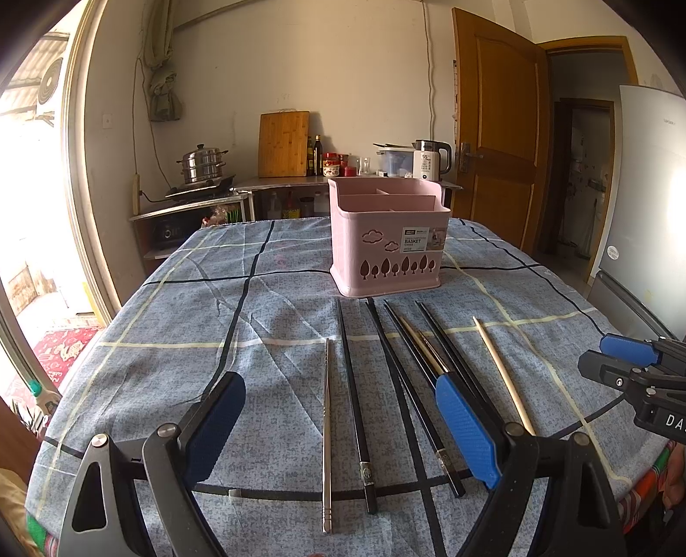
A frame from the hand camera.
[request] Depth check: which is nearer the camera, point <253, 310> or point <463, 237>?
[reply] point <253, 310>
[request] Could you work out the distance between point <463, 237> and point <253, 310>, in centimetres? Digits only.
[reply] 47.1
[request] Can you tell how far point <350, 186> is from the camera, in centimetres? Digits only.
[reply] 36.7
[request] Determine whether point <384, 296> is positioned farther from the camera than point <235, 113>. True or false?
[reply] False
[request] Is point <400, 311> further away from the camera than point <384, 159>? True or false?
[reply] False
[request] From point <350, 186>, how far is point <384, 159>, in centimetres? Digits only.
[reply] 131.4
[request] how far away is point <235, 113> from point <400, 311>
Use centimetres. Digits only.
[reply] 173.9
